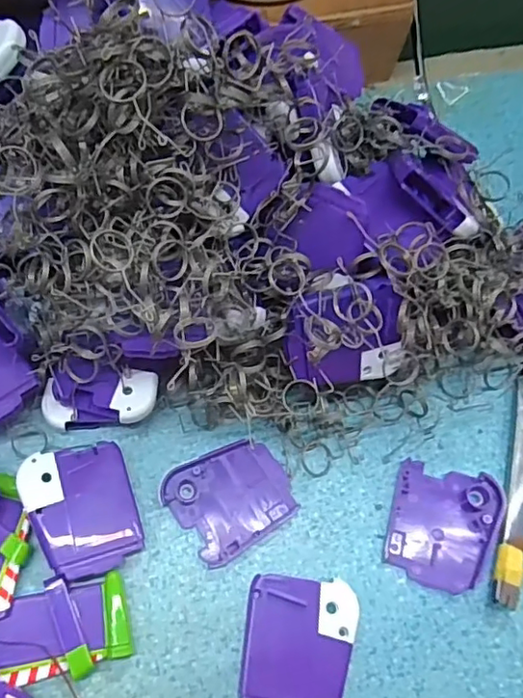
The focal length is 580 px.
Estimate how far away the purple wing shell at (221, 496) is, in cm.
30.3
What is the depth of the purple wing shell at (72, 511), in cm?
28.8
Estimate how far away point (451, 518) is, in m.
0.294
